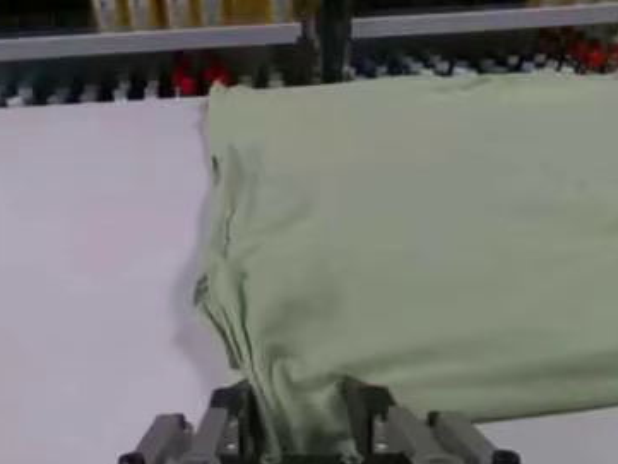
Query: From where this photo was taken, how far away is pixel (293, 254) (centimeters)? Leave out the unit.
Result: 33.7
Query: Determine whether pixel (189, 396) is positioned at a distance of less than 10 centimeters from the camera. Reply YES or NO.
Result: NO.
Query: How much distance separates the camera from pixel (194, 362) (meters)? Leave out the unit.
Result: 0.269
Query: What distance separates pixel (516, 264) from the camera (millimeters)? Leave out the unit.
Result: 342
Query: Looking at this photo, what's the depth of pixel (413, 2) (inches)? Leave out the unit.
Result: 50.7
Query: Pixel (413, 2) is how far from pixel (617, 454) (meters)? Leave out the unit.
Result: 1.215
